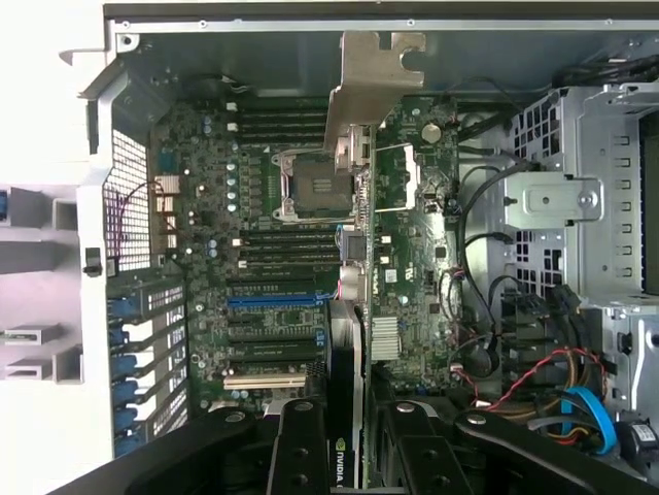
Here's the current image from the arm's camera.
[request] Which sits further from the lens, the motherboard seen at <206, 216> or the gpu seen at <349, 396>?
[reply] The motherboard
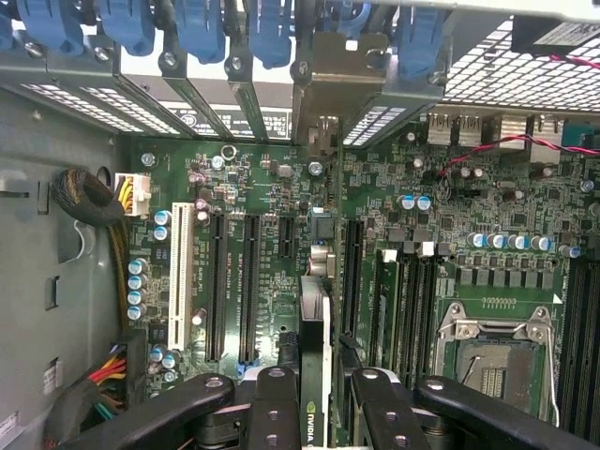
[request] Which sits further from the lens, the motherboard seen at <375, 187> or point <495, 54>?
[reply] The motherboard seen at <375, 187>
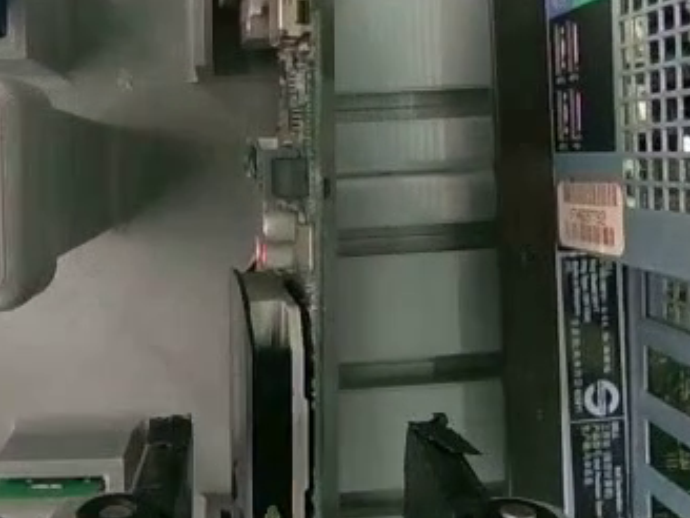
[request] Which sits further from the lens, the grey holder seen at <123, 123> or the gpu seen at <287, 390>?
[reply] The grey holder
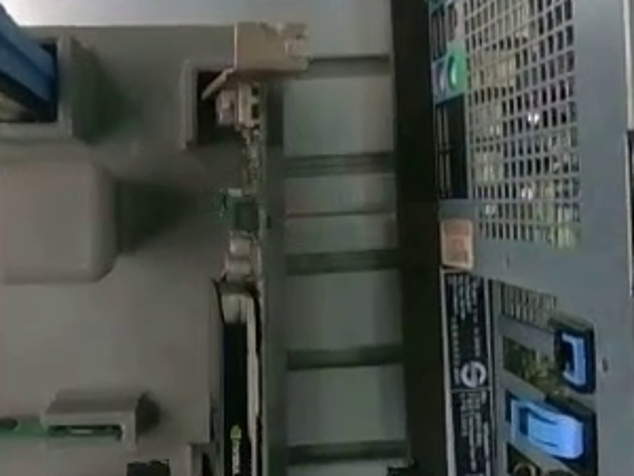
[request] Which sits further from the lens, the gpu seen at <235, 436> or the pale bracket seen at <250, 64>?
[reply] The gpu
